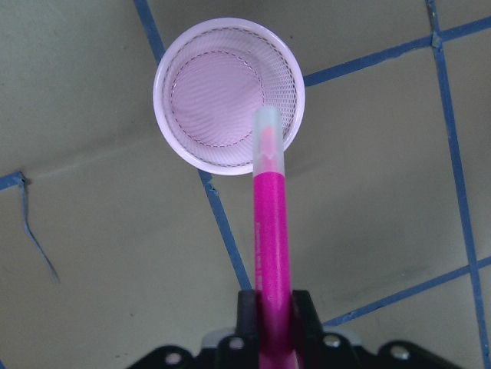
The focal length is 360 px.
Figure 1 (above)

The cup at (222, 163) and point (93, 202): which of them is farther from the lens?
Point (93, 202)

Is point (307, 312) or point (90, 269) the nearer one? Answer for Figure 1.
Point (307, 312)

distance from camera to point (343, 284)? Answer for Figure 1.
36.7cm

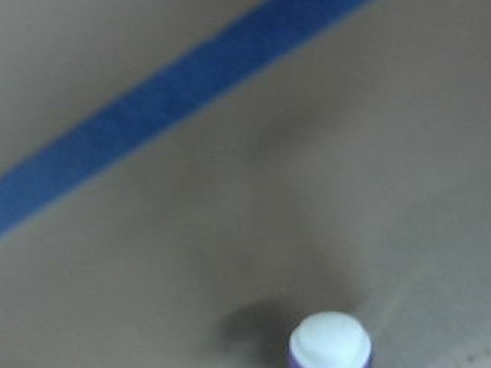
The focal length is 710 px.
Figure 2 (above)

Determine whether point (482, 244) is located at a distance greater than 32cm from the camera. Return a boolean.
False

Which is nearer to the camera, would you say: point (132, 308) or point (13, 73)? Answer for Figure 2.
Point (13, 73)

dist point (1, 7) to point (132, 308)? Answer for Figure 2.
6.6cm

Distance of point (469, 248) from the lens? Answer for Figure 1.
38.2cm

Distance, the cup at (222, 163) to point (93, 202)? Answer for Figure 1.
14.2cm

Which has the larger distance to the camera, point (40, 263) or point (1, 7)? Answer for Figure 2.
Point (40, 263)

